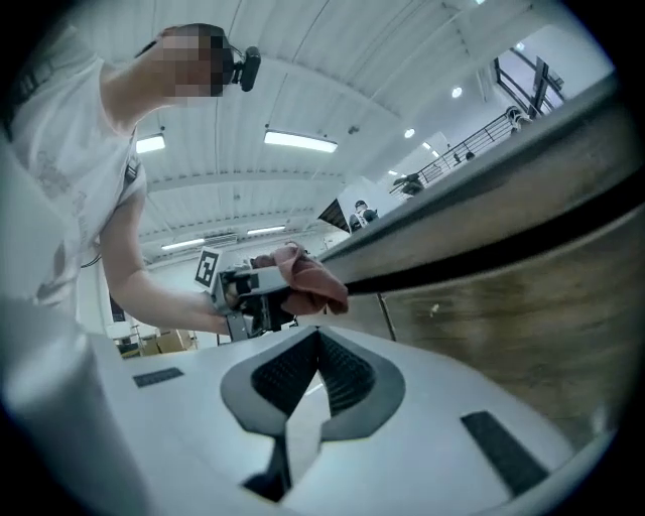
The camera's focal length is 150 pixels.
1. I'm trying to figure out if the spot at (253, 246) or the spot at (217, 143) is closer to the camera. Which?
The spot at (217, 143).
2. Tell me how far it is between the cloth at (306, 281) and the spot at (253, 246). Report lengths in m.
Roughly 5.13 m.
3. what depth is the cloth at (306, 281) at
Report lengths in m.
Roughly 0.17 m.
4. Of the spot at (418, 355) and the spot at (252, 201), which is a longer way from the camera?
The spot at (252, 201).
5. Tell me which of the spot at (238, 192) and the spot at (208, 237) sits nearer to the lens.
The spot at (238, 192).
